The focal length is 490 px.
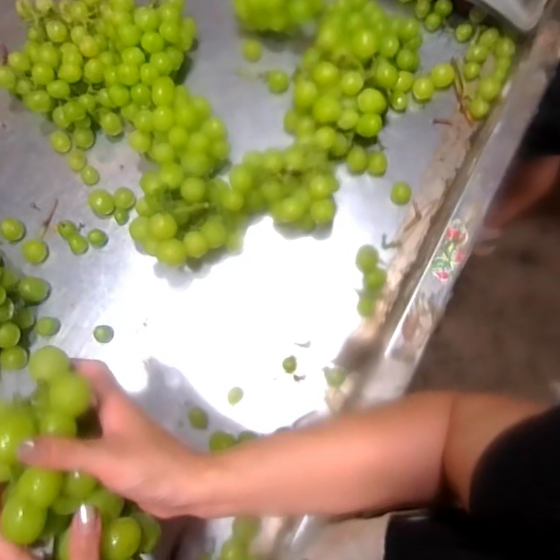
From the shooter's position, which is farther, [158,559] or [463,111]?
[463,111]

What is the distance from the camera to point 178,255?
51.8cm

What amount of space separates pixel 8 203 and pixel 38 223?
5.5 cm

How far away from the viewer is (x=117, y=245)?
595 millimetres

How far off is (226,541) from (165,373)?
18.6cm

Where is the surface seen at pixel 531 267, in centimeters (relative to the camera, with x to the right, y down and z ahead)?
(69.2, -3.4, 138.9)

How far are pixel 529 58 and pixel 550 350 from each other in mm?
1024

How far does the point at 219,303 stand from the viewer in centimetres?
59.5

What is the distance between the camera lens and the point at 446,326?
137.8cm

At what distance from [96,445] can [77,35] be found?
1.742 ft

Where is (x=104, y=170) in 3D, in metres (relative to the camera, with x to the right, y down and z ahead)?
(-0.223, -0.139, 0.617)

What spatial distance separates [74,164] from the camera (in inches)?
24.24

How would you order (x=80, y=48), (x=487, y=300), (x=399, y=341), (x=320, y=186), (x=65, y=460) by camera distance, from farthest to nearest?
(x=487, y=300)
(x=80, y=48)
(x=320, y=186)
(x=399, y=341)
(x=65, y=460)

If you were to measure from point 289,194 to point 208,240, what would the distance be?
0.348 ft

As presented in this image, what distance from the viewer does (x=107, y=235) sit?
1.962 feet

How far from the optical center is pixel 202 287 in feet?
1.94

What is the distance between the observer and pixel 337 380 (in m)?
0.57

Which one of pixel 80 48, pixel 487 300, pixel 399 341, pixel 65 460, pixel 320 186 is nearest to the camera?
pixel 65 460

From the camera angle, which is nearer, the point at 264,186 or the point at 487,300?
the point at 264,186

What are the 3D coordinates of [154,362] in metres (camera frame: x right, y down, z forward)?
(-0.143, 0.093, 0.551)

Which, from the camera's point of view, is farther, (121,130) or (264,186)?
(121,130)

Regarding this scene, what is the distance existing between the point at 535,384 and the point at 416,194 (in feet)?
3.27

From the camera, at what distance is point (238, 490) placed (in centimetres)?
32.2
